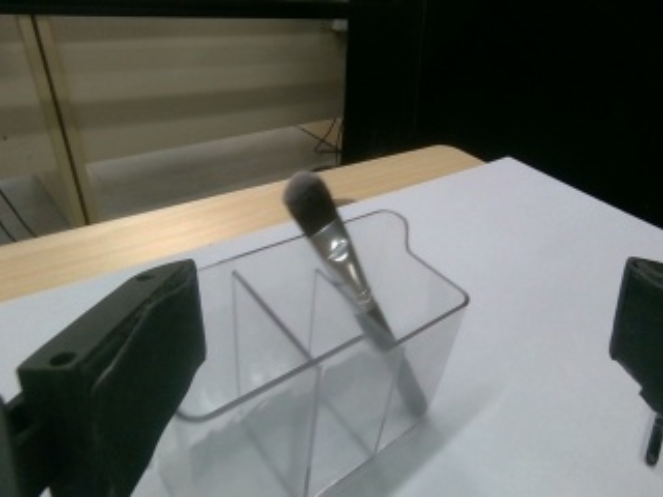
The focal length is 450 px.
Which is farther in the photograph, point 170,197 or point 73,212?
point 170,197

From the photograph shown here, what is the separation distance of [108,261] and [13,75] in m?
1.047

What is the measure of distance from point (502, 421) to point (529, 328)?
0.086 metres

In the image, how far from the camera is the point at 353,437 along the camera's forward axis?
18.7 cm

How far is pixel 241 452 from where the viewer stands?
140 millimetres

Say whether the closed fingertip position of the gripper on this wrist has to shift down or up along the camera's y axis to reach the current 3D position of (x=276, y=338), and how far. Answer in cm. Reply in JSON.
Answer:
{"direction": "down", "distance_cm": 2.4}

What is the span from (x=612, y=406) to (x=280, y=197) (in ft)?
1.098

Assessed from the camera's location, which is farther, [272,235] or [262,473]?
[272,235]

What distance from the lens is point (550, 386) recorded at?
0.867ft

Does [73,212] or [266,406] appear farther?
[73,212]

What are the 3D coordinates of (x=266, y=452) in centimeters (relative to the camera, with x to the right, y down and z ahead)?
(-2.1, 6.7, 14.9)

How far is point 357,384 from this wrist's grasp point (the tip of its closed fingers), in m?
0.065

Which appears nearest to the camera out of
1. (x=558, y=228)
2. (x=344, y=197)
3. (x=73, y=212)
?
(x=558, y=228)

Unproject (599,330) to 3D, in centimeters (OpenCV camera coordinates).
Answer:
(19.3, 5.9, 30.9)

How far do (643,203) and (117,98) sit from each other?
4.307ft

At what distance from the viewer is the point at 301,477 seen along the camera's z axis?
17.5 centimetres

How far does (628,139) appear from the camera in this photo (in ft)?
2.480

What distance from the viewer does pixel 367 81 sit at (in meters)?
1.253

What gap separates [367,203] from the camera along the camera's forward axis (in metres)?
0.428

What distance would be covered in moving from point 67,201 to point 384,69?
1003 mm

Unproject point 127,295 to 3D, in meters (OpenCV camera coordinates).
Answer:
(-0.034, 0.008, 0.078)

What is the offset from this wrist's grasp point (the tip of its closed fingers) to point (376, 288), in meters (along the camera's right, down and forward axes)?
(0.006, 0.013, 0.120)

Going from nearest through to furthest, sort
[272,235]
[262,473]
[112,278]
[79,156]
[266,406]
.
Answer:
1. [266,406]
2. [262,473]
3. [112,278]
4. [272,235]
5. [79,156]

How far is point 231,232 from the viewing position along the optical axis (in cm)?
40.6

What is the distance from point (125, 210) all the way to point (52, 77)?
49.8cm

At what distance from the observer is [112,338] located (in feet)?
0.219

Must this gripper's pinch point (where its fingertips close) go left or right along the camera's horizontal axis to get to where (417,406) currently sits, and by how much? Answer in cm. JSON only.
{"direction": "right", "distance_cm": 2.5}
